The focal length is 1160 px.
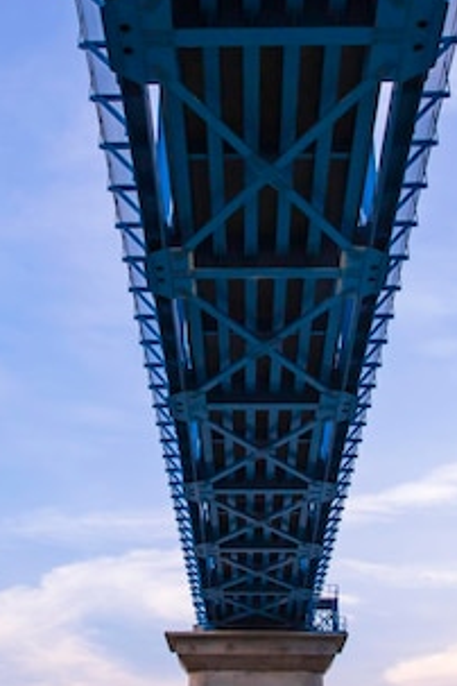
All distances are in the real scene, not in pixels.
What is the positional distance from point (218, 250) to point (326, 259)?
6.57 feet

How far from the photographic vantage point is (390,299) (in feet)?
75.5

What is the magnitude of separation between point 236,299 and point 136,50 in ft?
28.8

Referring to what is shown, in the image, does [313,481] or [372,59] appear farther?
[313,481]

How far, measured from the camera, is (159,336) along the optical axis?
77.9 ft

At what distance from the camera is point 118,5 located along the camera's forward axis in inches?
601

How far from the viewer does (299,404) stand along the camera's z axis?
1047 inches

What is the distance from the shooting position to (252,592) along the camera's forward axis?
1619 inches

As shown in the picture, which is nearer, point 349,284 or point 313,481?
point 349,284

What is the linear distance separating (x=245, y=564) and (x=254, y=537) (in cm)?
302

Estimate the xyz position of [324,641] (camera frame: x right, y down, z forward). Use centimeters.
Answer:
(355, 1103, 4256)

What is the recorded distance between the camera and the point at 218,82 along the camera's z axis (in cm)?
1724

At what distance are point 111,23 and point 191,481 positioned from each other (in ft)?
57.3

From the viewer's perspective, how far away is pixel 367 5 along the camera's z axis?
15.9 m

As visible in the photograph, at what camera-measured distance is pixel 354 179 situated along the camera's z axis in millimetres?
19024

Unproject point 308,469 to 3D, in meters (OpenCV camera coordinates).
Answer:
(2.17, 3.42, 31.25)

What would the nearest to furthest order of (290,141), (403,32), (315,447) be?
(403,32) → (290,141) → (315,447)

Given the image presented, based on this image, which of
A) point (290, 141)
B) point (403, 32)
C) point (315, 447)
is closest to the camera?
point (403, 32)

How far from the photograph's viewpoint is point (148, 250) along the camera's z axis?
20609mm

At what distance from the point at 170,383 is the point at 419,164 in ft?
30.5

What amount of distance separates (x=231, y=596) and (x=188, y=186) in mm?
25351

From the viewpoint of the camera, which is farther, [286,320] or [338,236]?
[286,320]

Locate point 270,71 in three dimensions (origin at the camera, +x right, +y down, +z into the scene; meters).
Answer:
(0.63, -4.04, 17.56)
